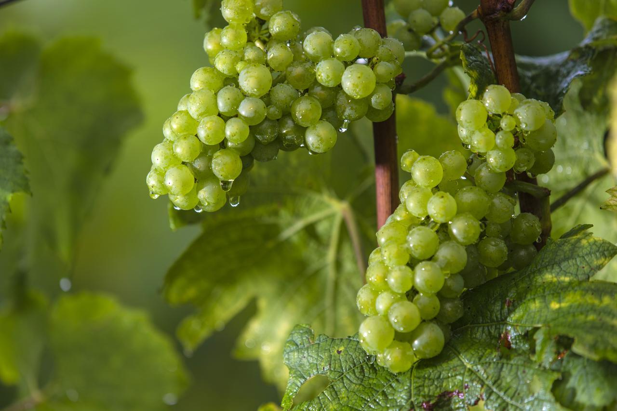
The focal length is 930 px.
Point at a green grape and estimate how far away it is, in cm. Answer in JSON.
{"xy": [376, 334], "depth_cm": 34.4}
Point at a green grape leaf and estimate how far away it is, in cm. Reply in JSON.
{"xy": [110, 358], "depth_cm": 64.6}
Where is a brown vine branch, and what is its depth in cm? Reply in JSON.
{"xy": [578, 189], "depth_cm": 43.1}
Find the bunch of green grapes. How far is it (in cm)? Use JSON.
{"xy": [453, 228], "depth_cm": 34.7}
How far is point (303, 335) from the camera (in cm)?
38.8
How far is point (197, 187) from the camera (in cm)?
37.0
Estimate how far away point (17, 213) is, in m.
0.635
